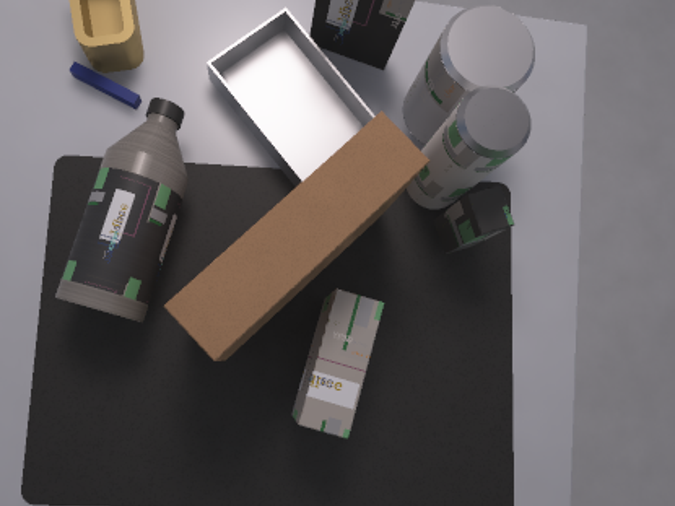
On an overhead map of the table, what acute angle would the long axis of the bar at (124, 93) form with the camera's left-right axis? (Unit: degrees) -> 26
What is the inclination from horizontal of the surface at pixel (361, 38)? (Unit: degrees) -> 90
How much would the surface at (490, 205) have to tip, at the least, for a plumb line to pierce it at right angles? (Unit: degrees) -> 0
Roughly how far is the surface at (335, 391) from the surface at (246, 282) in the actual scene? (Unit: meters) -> 0.12
